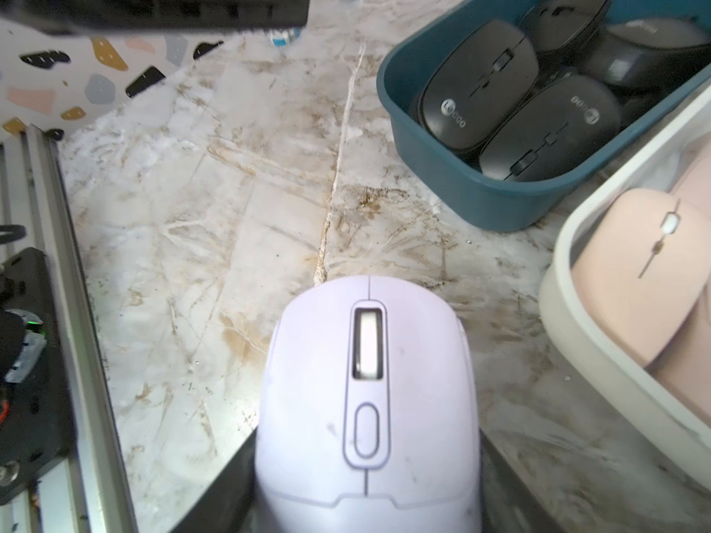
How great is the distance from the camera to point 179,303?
0.829 ft

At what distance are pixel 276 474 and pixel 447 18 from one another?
29.4 cm

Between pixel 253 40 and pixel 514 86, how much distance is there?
1.153ft

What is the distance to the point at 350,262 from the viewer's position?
237 mm

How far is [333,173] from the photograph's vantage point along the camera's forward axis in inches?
10.93

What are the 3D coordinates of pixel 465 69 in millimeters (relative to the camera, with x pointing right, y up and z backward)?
(73, 122, -195)

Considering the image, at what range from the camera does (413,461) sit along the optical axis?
0.212ft

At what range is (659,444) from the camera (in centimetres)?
14.3

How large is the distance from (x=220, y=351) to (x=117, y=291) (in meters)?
0.122

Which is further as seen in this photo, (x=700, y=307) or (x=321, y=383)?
(x=700, y=307)

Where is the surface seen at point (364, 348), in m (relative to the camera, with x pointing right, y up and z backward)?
(0.002, -0.020, -0.076)

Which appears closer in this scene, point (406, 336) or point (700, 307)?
point (406, 336)

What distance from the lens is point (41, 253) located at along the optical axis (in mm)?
299

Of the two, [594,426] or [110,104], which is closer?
[594,426]

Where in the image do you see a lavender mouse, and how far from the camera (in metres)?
(365,405), 0.069 metres

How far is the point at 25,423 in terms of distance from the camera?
0.224m

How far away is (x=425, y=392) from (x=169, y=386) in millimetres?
223

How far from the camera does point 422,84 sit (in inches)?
10.14
